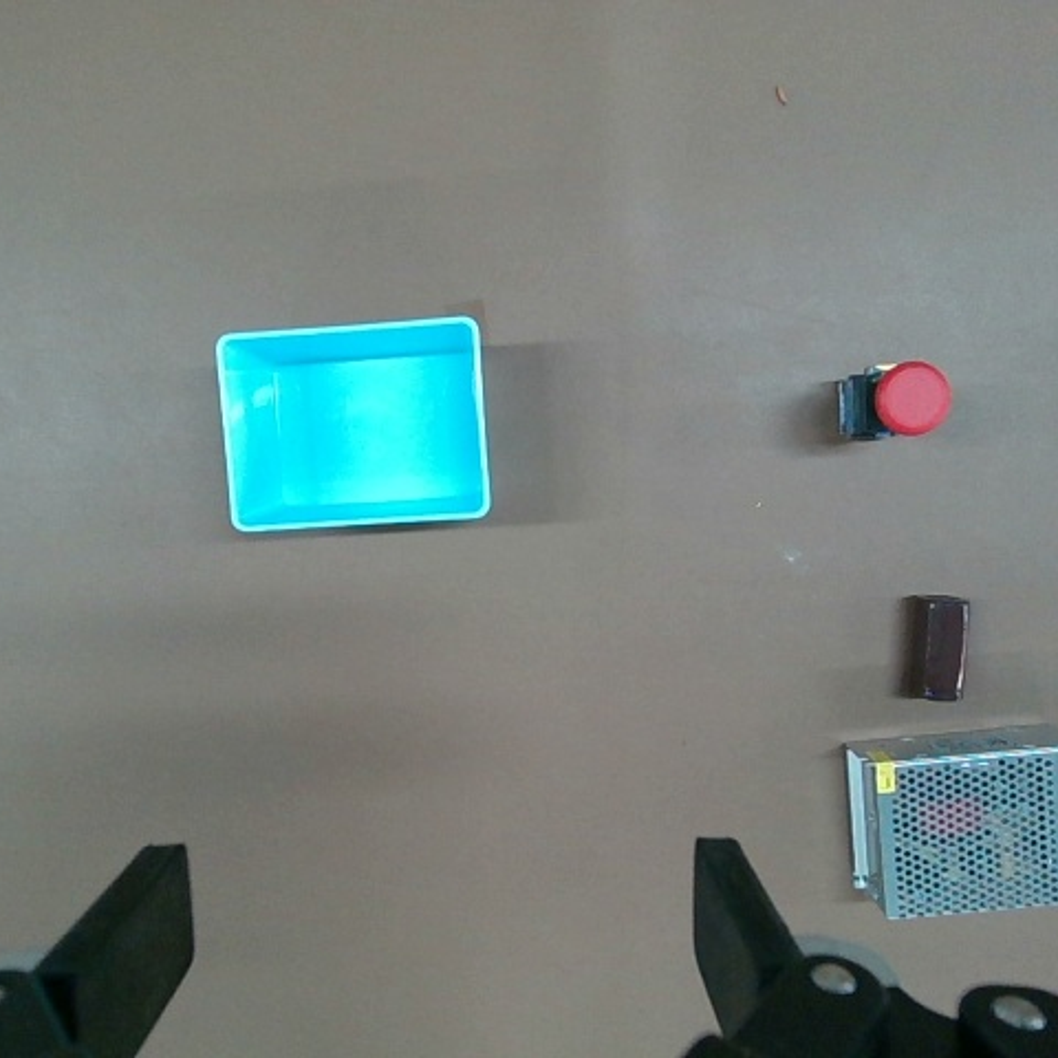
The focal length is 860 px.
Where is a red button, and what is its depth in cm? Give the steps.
Location: (913, 395)
Edge pixels: (876, 398), (951, 398)
Size in pixels = 951 - 876 = 75 px
True size ~ 3.9 cm
Distance from the camera = focal length * true size / size in pixels = 860 * 3.9 / 75 = 44.7 cm
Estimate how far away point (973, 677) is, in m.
0.536
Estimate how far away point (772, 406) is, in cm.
52.5
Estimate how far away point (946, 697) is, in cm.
51.4
